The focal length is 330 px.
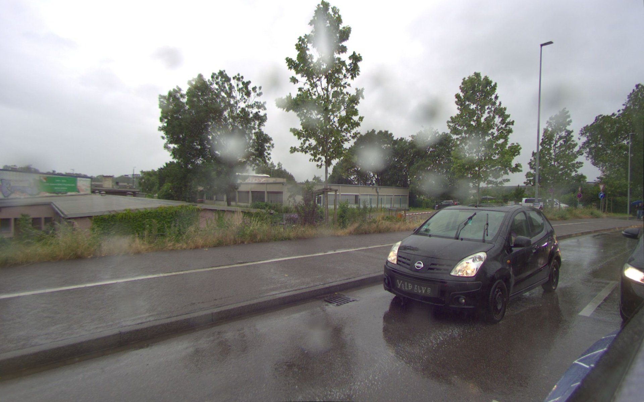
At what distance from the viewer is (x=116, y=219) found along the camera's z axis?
17002 mm

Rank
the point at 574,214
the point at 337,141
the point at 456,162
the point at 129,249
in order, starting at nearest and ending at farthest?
the point at 129,249 → the point at 337,141 → the point at 456,162 → the point at 574,214

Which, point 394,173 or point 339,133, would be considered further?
point 394,173

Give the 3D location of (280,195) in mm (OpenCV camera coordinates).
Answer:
(-5293, -222, 47944)

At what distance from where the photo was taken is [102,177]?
192 feet

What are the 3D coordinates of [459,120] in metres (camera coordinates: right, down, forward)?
(8.61, -4.51, 20.26)

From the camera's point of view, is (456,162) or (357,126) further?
(456,162)

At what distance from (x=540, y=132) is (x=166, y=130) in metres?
30.5

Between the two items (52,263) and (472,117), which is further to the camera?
(472,117)

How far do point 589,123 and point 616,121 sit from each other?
3865 millimetres

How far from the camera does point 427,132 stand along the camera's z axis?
6679 cm

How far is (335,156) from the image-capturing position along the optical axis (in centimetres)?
1210

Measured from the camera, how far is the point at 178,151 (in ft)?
109

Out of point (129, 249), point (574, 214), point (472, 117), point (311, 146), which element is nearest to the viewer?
point (129, 249)

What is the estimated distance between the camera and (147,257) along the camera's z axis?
6.67 meters

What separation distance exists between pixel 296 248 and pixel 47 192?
167ft

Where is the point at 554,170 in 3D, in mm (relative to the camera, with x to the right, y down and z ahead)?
(20234, -2206, 28440)

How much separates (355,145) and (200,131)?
49.7 metres

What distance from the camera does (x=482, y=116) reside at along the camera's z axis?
2033 centimetres

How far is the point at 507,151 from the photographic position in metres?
18.6

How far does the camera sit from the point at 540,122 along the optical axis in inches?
930

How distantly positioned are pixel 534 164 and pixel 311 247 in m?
27.3

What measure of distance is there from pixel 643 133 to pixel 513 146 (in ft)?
124
